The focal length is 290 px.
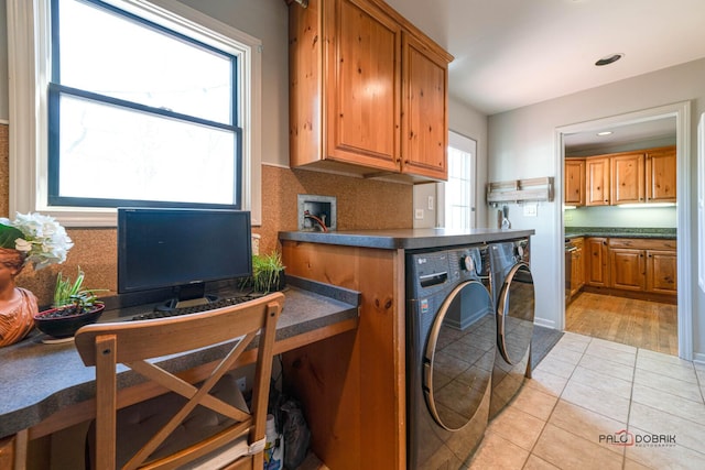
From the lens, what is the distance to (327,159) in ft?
4.85

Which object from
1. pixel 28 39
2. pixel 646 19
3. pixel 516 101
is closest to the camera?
pixel 28 39

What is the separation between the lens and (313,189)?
1805 millimetres

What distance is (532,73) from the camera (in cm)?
252

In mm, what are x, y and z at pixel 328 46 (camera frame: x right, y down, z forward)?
(-119, -949, 1440)

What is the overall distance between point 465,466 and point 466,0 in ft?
8.28

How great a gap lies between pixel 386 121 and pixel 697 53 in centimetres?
261

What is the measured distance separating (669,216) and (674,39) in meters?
3.54

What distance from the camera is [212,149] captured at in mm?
1527

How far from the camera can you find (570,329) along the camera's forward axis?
3039 mm

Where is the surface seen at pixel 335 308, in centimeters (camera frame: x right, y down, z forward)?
(-7, 29, 113)

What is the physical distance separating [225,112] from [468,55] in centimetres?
191

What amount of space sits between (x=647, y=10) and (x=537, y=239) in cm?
202

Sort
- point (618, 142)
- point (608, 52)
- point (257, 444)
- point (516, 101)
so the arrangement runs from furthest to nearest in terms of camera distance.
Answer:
point (618, 142), point (516, 101), point (608, 52), point (257, 444)

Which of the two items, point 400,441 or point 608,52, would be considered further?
point 608,52

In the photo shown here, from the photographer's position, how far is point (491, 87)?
278cm

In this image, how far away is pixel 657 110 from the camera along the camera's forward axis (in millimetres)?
2467

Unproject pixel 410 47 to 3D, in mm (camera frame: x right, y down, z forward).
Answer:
(380, -1232, 1882)

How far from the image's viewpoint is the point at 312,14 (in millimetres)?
1485

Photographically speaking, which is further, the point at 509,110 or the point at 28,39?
the point at 509,110

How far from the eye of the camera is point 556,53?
2207 millimetres

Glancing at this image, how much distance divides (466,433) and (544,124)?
317cm

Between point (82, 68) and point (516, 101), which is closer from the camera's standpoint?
point (82, 68)
